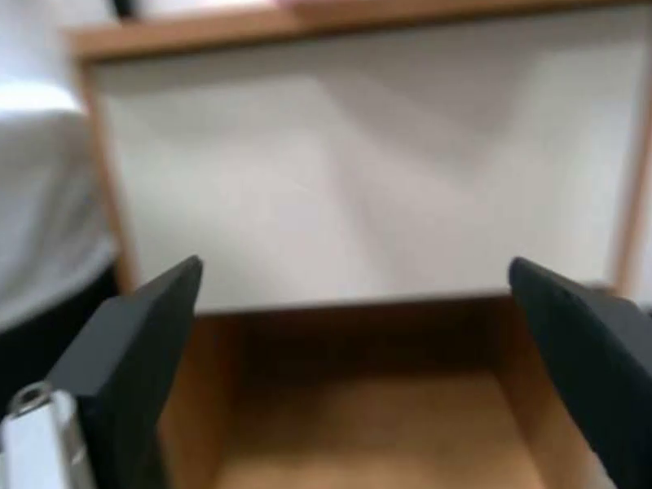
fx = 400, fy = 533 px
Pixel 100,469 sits 78 millimetres from the camera.
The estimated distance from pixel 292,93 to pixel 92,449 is 207 millimetres.
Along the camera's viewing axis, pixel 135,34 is 237 millimetres out.
